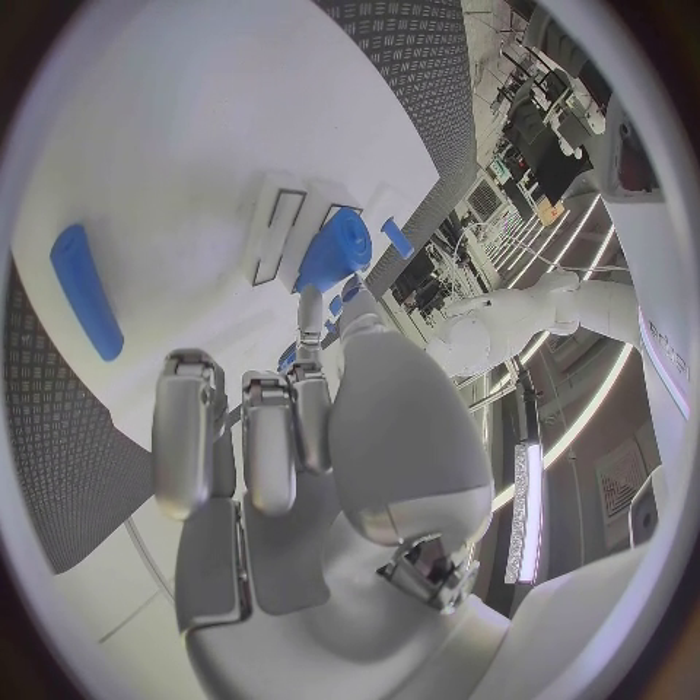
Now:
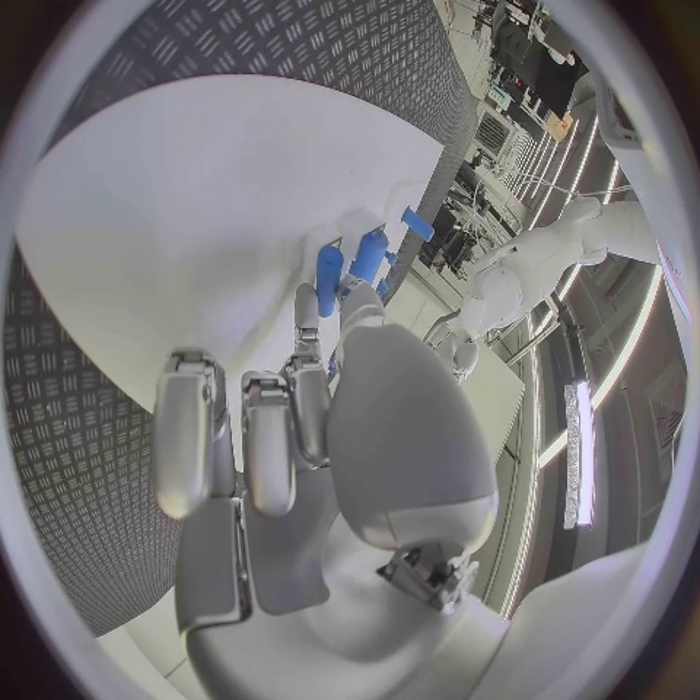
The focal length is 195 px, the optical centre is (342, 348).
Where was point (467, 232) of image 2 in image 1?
[442, 282]
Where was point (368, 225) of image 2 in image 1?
[342, 199]
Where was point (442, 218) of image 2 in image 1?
[421, 260]
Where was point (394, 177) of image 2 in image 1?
[383, 172]
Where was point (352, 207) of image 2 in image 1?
[329, 175]
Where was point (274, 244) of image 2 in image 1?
[225, 161]
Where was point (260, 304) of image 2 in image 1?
[194, 232]
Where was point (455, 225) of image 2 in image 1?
[432, 272]
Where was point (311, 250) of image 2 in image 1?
[268, 191]
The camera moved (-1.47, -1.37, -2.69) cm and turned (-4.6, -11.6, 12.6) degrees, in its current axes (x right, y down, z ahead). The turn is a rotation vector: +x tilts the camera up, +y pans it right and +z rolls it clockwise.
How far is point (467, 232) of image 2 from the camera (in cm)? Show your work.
In image 1: (442, 282)
Lens distortion: too large to triangulate
Estimated depth ≈ 136.4 cm
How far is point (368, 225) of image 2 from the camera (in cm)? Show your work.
In image 1: (342, 199)
Lens distortion: too large to triangulate
Estimated depth ≈ 13.2 cm
